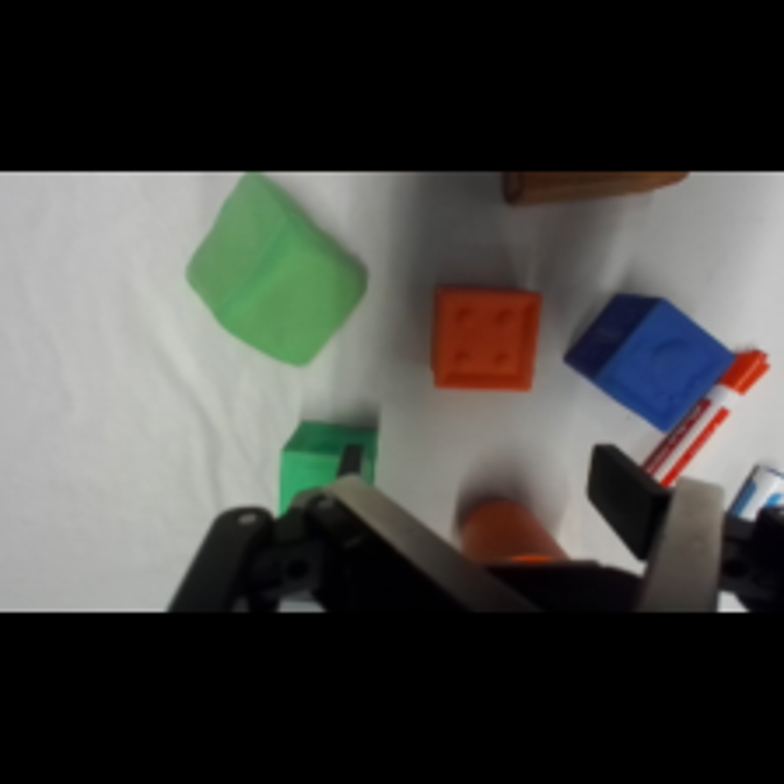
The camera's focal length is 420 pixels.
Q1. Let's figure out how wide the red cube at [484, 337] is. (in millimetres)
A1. ~57 mm

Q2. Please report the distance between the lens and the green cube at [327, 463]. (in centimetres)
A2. ~25.9 cm

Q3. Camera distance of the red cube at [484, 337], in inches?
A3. ~9.5 in

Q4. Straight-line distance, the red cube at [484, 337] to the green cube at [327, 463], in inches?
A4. ~4.7 in

